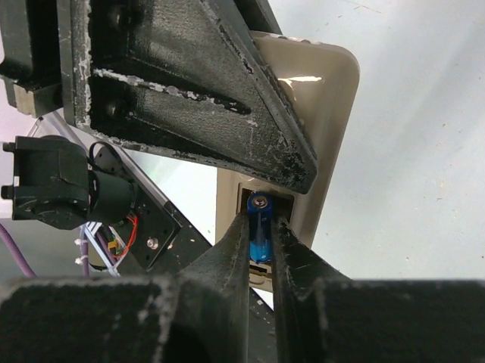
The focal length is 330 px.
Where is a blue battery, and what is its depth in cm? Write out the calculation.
Location: (258, 203)
Edge pixels: (259, 192), (259, 262)
Apparent span = 262 - 192 = 70 px
Actual span ≈ 3.0 cm
Distance = focal length · actual span / apparent span = 330 · 3.0 / 70 = 14.1 cm
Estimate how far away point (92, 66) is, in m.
0.095
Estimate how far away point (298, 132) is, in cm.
10.9
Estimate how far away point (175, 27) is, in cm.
9.8
